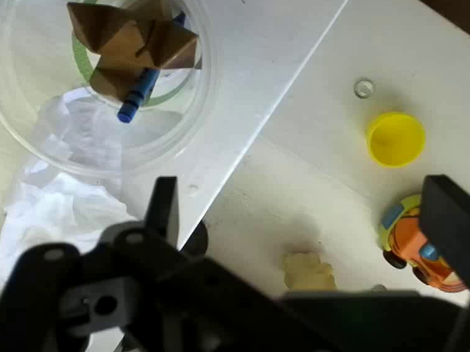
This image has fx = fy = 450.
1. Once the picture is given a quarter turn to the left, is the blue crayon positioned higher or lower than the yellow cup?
Lower.
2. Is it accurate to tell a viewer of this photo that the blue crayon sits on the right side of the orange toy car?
No.
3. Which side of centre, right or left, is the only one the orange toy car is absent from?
Left.
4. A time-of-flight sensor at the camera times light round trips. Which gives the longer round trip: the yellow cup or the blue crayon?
The yellow cup.
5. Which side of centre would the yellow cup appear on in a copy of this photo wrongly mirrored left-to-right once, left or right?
Left.
